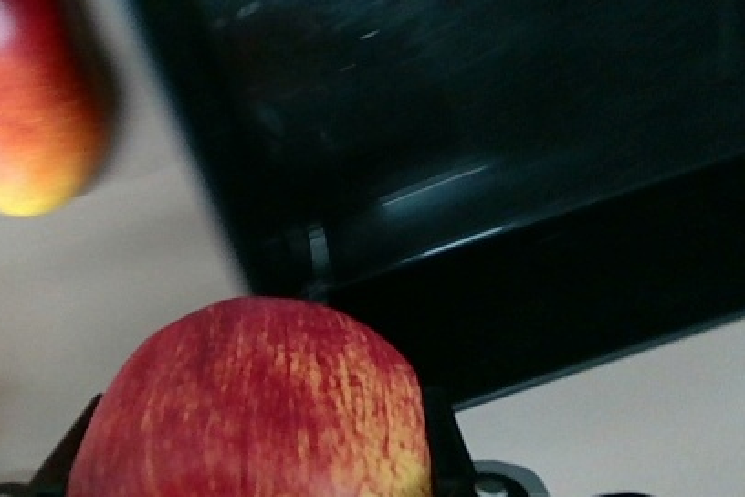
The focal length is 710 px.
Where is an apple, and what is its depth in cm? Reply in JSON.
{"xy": [251, 441], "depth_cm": 10.8}
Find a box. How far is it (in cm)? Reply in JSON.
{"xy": [492, 19], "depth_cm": 32.0}
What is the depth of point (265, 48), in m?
0.318
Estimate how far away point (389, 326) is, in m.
0.329
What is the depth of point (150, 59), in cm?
21.3
